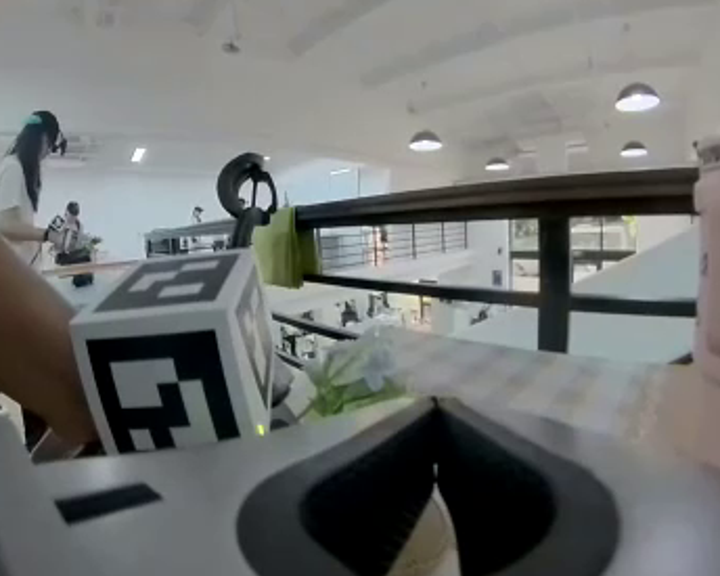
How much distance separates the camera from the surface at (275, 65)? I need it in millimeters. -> 4609 mm
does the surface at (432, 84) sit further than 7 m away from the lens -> No
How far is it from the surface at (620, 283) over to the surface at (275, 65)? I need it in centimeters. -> 573.2 cm
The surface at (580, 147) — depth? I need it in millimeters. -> 5113 mm
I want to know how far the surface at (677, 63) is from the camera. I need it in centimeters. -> 236.8 cm
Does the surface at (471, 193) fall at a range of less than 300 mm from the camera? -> No
